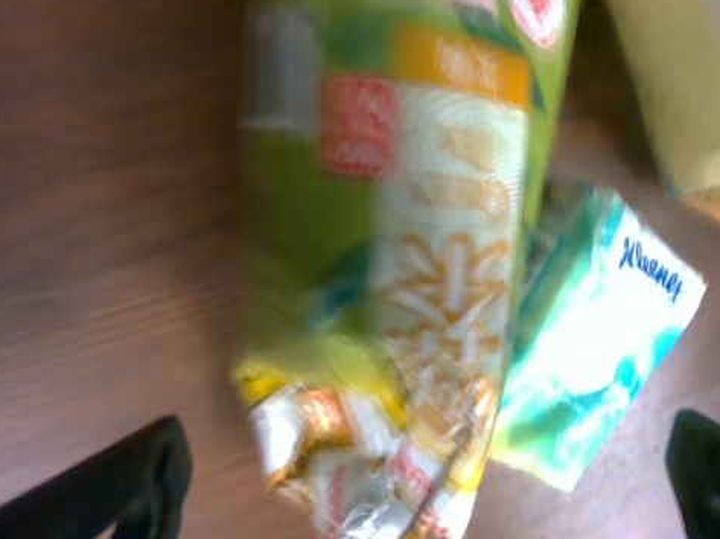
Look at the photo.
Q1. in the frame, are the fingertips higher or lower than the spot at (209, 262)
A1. lower

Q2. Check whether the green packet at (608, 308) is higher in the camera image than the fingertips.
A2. yes

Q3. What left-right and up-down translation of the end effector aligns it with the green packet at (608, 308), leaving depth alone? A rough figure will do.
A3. 45 millimetres right / 8 millimetres up

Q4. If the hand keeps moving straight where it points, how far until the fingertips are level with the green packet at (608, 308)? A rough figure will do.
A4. approx. 36 millimetres

